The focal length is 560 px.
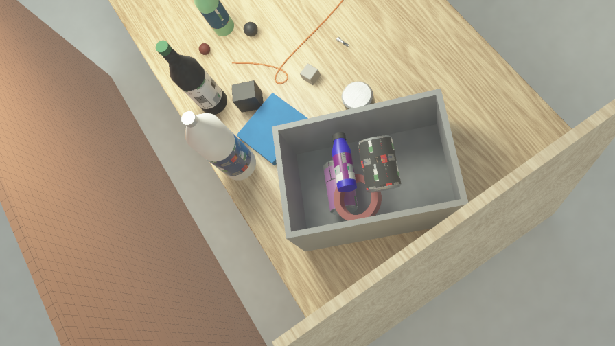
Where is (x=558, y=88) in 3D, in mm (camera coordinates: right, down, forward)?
(866, -293, 1922)

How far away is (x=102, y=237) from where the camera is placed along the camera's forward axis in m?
1.275

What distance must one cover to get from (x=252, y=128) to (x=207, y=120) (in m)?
0.257

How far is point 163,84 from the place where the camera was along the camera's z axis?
1570mm

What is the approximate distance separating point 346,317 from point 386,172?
0.987ft

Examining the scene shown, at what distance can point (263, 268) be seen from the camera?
197.9 cm

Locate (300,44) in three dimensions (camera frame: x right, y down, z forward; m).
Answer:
(-0.019, -0.348, 1.504)

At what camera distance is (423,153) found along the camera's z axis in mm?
1332

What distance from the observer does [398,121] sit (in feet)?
4.266

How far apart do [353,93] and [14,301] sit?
65.84 inches

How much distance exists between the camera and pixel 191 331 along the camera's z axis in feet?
4.538

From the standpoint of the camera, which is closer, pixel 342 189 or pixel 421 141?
pixel 342 189

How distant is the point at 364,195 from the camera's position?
133.6 cm

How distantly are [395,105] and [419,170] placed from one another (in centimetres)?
19.4

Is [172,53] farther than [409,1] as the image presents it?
No

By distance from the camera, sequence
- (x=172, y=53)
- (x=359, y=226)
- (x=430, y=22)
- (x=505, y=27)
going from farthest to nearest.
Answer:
(x=505, y=27) > (x=430, y=22) > (x=172, y=53) > (x=359, y=226)

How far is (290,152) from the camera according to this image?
4.403 ft
